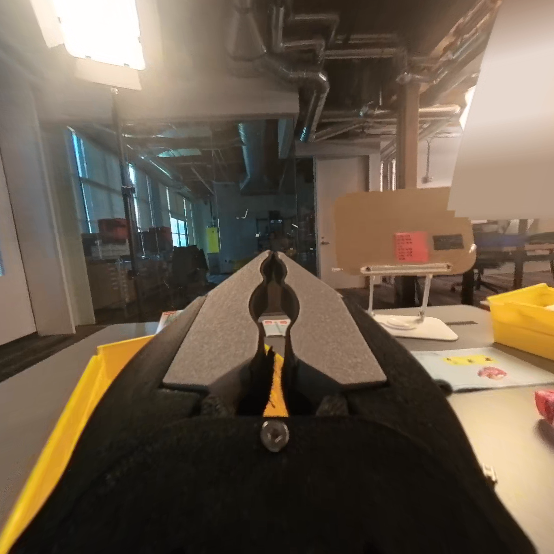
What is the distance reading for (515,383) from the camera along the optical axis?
1.223ft

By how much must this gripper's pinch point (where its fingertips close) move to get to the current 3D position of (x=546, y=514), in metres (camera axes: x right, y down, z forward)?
(0.231, 0.219, 0.047)

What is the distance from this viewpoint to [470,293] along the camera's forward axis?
89.87 inches

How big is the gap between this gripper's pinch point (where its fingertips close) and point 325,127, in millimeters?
4181

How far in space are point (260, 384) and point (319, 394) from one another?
0.770 feet

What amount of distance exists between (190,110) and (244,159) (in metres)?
2.225

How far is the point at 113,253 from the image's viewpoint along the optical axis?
11.009ft

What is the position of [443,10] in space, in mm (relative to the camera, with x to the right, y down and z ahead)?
(1564, -2506, 2186)

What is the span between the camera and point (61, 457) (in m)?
0.179

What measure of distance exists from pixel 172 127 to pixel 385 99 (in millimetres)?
2958

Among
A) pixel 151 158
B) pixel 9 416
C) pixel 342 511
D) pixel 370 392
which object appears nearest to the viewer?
pixel 342 511

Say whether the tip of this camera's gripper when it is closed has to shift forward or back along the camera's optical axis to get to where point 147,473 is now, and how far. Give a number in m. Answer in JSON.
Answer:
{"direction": "back", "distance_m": 0.108}

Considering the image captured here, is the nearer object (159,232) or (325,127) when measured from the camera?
(325,127)

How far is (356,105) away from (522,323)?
3.892 m

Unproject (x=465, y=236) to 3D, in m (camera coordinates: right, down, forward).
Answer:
(0.482, -0.104, 0.594)

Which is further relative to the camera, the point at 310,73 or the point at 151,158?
the point at 151,158

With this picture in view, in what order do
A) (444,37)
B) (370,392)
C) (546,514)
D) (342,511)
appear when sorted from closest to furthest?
(342,511)
(370,392)
(546,514)
(444,37)

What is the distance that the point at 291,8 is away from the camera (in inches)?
82.78

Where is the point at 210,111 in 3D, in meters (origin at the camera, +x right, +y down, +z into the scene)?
(-0.764, -1.892, 2.657)

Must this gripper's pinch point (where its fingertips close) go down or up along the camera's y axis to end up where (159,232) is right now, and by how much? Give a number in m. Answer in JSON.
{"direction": "up", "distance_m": 0.903}

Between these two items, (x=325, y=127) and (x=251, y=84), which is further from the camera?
(x=325, y=127)

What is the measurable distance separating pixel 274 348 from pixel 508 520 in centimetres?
51.3

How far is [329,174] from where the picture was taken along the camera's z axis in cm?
415.4

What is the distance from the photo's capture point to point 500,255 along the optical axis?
2037 millimetres

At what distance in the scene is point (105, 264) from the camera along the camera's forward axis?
3.272 metres

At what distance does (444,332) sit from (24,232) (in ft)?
12.679

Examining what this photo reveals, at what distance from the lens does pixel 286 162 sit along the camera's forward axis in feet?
13.896
